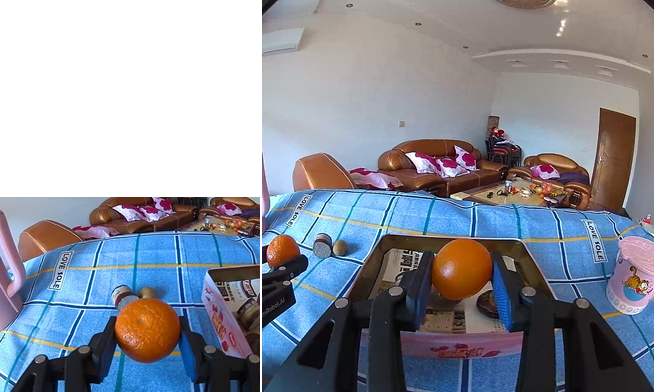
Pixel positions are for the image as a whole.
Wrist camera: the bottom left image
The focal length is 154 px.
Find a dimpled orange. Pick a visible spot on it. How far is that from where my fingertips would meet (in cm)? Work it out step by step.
Where the fingertips would meet: at (146, 321), depth ≈ 13.1 cm
Dimpled orange: at (147, 330), depth ≈ 8.9 cm
Forward = object depth - fingertip depth = 8.9 - 13.1 = -4.2 cm
Right of the fingertips ≈ 0.1 cm
Down from the fingertips ≈ -0.5 cm
Total distance = √(forward² + right² + down²) = √((-4.2)² + 0.1² + (-0.5)²) = 4.2 cm
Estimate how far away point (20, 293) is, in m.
0.271
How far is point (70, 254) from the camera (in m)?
0.299
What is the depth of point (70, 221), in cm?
197.5
